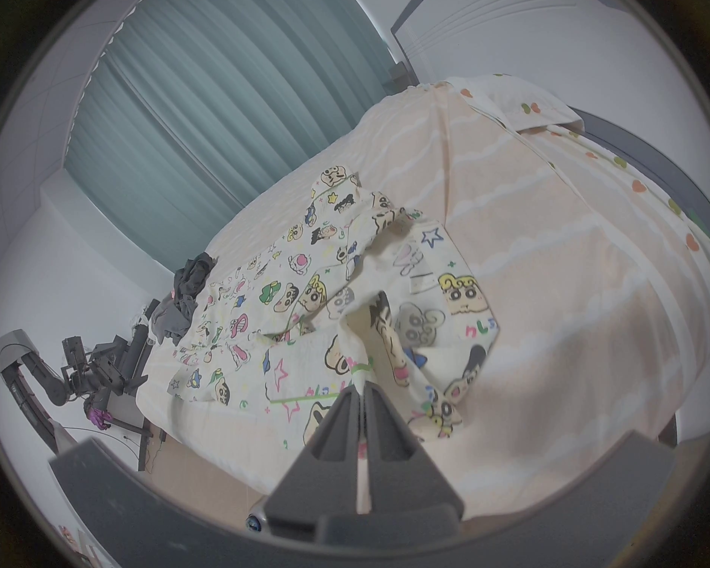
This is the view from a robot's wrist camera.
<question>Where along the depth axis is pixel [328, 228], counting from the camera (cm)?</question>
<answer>32.7</answer>
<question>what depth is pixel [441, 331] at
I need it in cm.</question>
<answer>13.9</answer>
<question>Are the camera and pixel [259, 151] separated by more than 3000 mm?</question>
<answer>No.</answer>
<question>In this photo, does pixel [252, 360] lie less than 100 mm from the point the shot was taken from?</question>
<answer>No.</answer>
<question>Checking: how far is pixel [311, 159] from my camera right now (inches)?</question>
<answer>41.8</answer>
